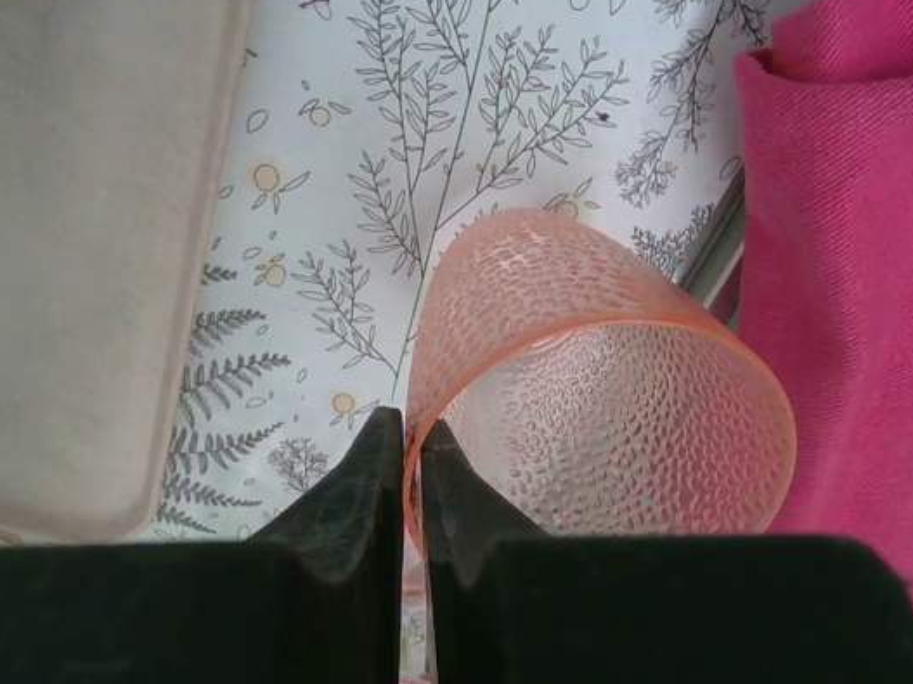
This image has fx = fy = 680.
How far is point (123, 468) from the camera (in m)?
0.272
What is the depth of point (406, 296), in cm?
23.6
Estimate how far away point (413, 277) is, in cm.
23.2
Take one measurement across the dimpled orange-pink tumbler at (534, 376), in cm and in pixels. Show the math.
Actual size ≈ 6.9 cm
Opposite edges: (411, 384), (762, 364)
Size in the image = √((762 − 411)² + (384 − 364)²) = 352 px
